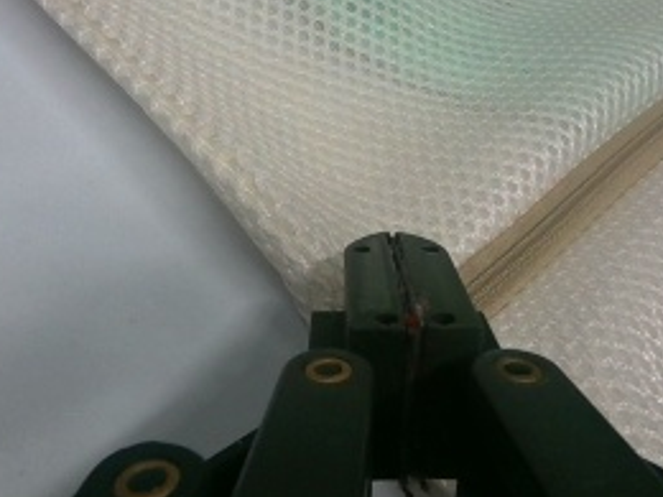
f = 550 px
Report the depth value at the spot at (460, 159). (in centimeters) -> Around 12.2 cm.
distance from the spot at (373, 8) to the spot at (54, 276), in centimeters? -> Around 9.9 cm.
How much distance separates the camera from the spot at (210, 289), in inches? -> Around 4.1 in.
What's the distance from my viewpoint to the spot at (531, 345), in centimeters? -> Around 10.3 cm.
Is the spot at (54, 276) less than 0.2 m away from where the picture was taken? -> Yep.
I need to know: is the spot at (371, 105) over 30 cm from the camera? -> Nope.
